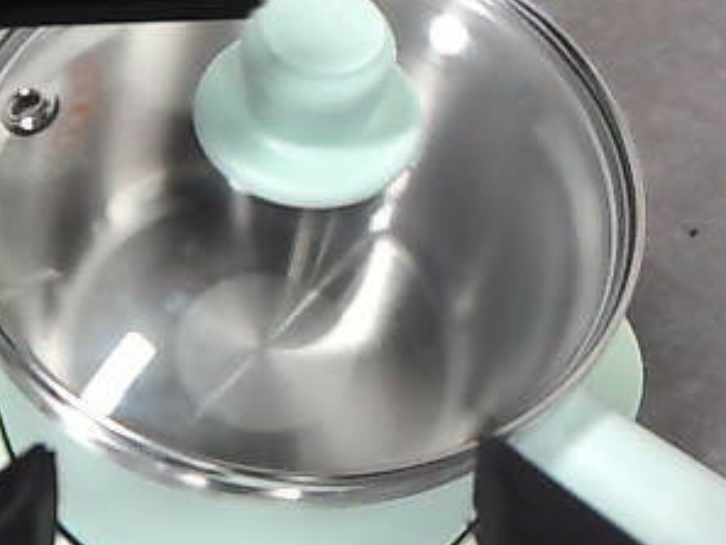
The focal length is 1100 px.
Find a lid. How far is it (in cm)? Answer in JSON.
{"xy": [297, 206], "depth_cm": 23.8}
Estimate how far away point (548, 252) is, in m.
0.252
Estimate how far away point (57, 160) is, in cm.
25.6
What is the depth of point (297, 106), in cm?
21.6
